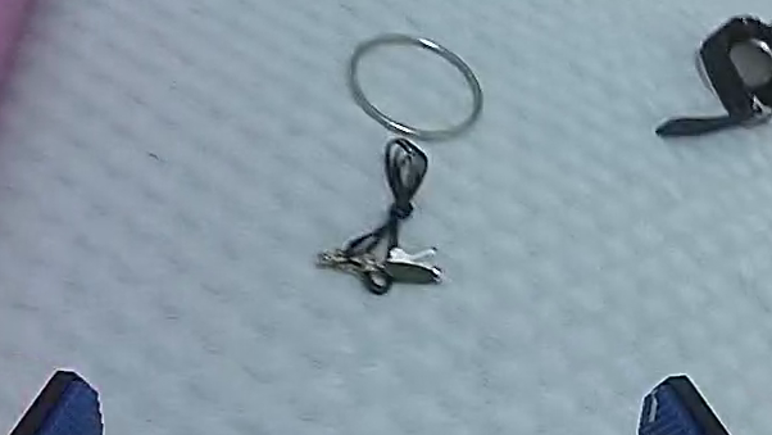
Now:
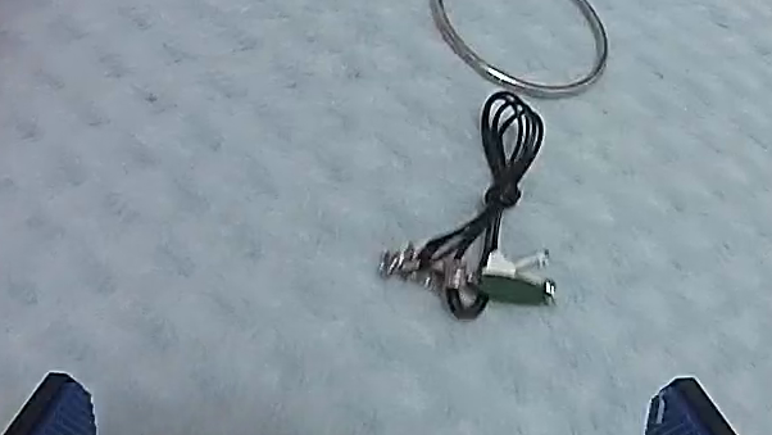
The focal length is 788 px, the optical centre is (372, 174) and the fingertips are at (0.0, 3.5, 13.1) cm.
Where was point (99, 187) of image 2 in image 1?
[121, 220]
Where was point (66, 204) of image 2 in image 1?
[99, 233]
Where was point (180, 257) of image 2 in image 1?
[182, 264]
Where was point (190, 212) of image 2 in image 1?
[187, 232]
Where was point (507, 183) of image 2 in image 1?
[403, 201]
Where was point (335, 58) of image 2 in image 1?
[279, 120]
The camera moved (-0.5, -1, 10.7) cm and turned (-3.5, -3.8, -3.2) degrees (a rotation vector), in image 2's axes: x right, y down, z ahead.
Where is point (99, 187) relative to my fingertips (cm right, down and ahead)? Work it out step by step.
Same point in image 1: (121, 220)
Lens distortion: small
Without the rotation = (121, 220) rotated by (3.5, 3.8, 3.2) degrees = (177, 159)
Parallax in x = 177 − 99 = 78 px
Pixels from centre = 177 − 372 = -195 px
Depth = (focal length × move right − pixels from centre × move ahead) ÷ parallax = (788 × (-0.5) − (-195) × 10.7) ÷ 78 = (-394 − (-2086.5)) ÷ 78 = 1692.5 ÷ 78 = 21.7 cm
Right of the camera ≈ -7.9 cm
Down from the camera ≈ 0.4 cm
From the fingertips = (right, down, depth) − fingertips = (-7.9, 0.4, 21.7) − (0.0, 3.5, 13.1) = (-7.9, -3.1, 8.6) cm
Would the fingertips close on that exact spot? no
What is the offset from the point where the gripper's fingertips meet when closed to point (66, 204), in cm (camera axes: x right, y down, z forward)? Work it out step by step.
Same point in image 1: (99, 233)
Lens distortion: large, but it has little effect on this depth
Without the rotation = (99, 233) rotated by (3.5, 3.8, 3.2) degrees = (155, 171)
Parallax in x = 155 − 66 = 89 px
Pixels from centre = 155 − 372 = -217 px
Depth = (focal length × move right − pixels from centre × move ahead) ÷ parallax = (788 × (-0.5) − (-217) × 10.7) ÷ 89 = (-394 − (-2321.9)) ÷ 89 = 1927.9 ÷ 89 = 21.7 cm
Right of the camera ≈ -8.9 cm
Down from the camera ≈ 0.9 cm
From the fingertips = (right, down, depth) − fingertips = (-8.9, 0.9, 21.7) − (0.0, 3.5, 13.1) = (-8.9, -2.6, 8.6) cm
Would the fingertips close on that exact spot? no
